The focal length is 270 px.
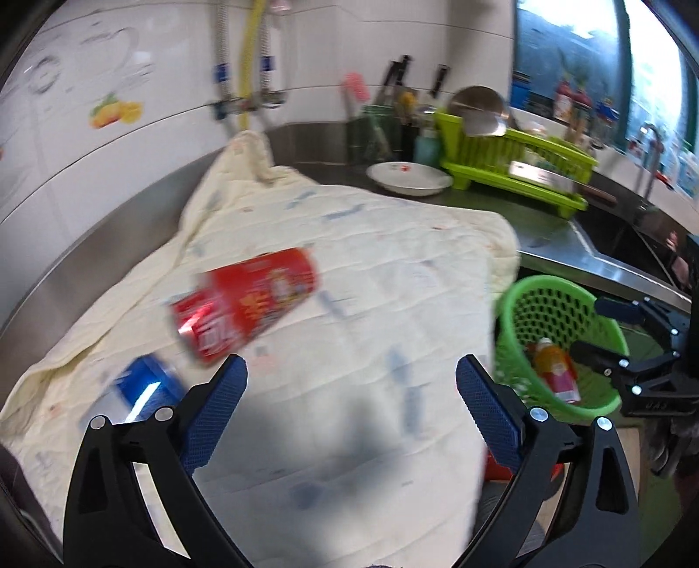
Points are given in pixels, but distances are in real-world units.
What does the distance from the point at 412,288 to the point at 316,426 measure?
19.0 centimetres

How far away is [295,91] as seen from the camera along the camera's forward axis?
0.597 meters

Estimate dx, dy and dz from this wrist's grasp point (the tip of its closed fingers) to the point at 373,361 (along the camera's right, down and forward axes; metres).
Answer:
(0.020, 0.039, 0.111)

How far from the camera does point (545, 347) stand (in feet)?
1.324

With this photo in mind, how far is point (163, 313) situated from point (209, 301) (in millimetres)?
147

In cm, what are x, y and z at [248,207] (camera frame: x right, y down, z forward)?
(-20.0, -14.4, 48.1)

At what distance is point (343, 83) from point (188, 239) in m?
0.546

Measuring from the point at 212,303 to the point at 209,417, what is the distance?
14.6cm

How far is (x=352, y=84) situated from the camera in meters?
0.567

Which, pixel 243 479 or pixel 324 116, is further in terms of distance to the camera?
pixel 324 116

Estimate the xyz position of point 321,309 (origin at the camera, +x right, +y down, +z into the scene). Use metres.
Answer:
(-0.033, 0.029, 0.291)

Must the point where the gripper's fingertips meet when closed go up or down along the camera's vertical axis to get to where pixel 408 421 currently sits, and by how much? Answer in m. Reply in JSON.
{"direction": "down", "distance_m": 0.080}

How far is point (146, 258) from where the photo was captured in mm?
338

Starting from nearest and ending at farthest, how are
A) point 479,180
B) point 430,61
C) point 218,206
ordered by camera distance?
point 218,206, point 479,180, point 430,61

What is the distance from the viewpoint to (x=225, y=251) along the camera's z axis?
0.377 m

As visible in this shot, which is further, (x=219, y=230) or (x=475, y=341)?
(x=219, y=230)

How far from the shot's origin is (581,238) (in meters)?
0.442

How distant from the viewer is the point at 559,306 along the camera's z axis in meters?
0.397

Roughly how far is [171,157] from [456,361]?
53.7 cm

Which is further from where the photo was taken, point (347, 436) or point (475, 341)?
point (475, 341)

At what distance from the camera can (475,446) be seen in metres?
0.177

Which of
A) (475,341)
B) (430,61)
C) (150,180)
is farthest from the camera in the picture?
(430,61)

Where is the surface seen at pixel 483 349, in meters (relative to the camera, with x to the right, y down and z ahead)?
(0.136, 0.070, 0.249)

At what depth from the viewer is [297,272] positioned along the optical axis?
26.1 cm

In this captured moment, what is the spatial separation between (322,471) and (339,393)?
0.071 metres

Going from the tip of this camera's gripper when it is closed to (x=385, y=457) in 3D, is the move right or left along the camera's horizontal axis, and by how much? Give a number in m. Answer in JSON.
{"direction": "right", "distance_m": 0.026}

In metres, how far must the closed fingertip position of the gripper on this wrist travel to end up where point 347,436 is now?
0.105
